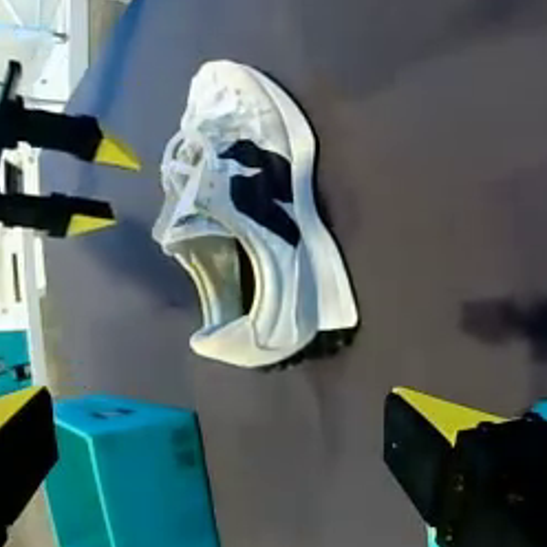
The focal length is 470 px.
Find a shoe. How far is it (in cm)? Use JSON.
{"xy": [241, 226], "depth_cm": 33.2}
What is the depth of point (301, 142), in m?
0.374
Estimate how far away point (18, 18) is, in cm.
321.7
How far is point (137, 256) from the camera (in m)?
0.672
